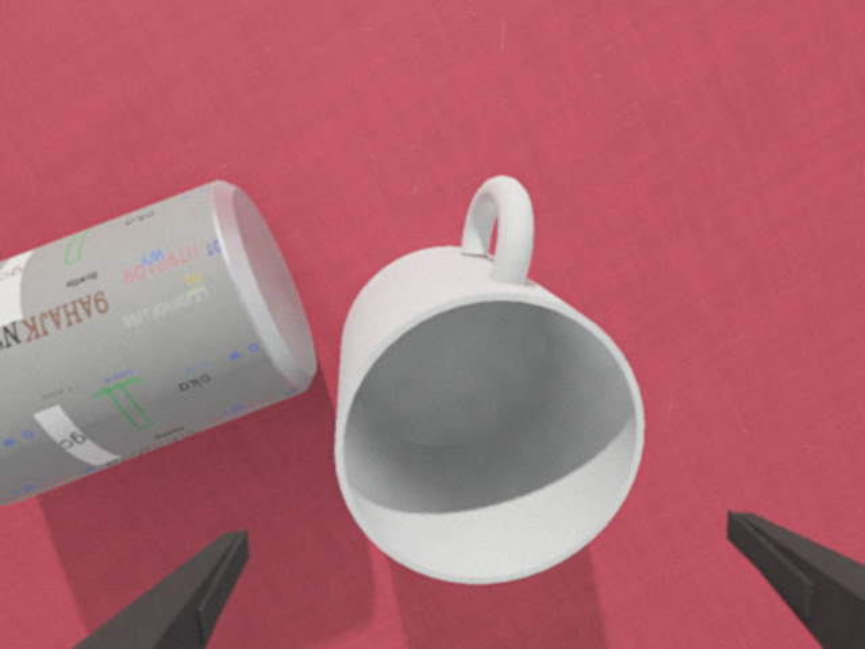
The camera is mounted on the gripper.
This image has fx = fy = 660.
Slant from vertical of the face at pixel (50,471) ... 47 deg
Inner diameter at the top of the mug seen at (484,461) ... 8.3 cm
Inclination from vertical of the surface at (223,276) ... 72 deg
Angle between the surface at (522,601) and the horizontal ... 0 deg
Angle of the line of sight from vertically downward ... 16 deg
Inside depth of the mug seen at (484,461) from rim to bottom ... 8.9 cm
